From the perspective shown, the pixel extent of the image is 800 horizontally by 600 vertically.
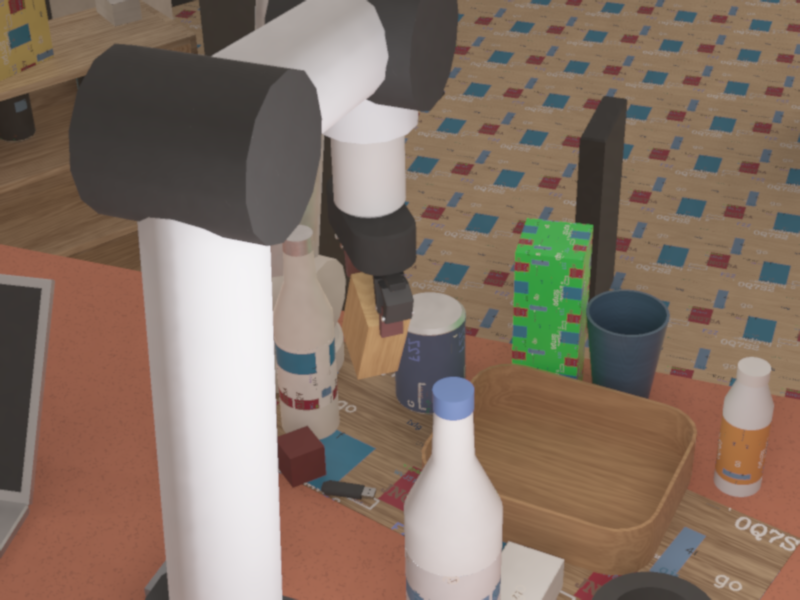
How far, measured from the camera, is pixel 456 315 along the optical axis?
1422 mm

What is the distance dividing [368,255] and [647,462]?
478 millimetres

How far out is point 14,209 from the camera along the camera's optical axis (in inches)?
102.91

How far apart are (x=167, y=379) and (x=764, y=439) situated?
68.6cm

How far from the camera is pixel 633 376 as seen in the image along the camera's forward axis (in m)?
1.432

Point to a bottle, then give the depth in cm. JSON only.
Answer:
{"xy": [305, 342], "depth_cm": 136.4}

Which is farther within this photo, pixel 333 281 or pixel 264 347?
pixel 333 281

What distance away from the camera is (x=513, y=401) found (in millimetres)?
1469

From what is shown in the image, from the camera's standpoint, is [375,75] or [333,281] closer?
[375,75]

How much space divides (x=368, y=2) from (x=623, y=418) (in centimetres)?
61.9

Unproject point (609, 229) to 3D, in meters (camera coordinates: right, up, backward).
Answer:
(0.462, 0.155, -3.090)

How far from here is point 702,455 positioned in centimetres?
140.6

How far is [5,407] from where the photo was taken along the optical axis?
1355 millimetres

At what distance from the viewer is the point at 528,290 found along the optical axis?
139.1cm

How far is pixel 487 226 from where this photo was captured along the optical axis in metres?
3.491

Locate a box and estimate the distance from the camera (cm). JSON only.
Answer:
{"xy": [551, 296], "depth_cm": 138.8}

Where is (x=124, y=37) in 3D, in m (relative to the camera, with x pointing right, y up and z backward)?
(-0.482, 0.459, -2.452)

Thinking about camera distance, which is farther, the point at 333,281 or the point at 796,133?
the point at 796,133

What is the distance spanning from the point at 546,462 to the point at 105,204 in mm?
714
